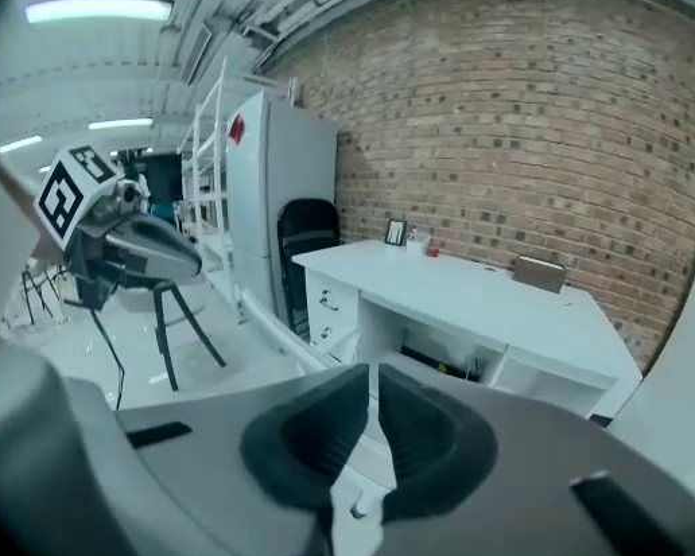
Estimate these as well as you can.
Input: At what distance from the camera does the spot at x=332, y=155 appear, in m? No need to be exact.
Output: 1.17
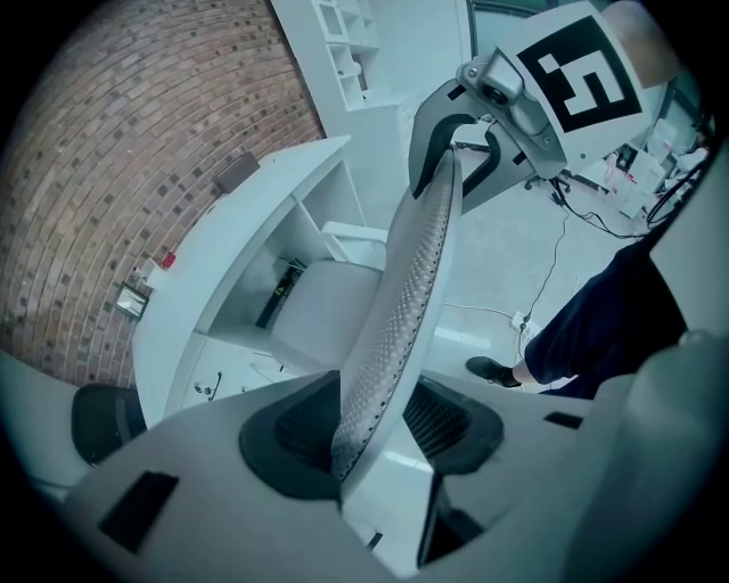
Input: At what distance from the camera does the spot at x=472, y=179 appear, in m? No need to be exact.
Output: 0.12
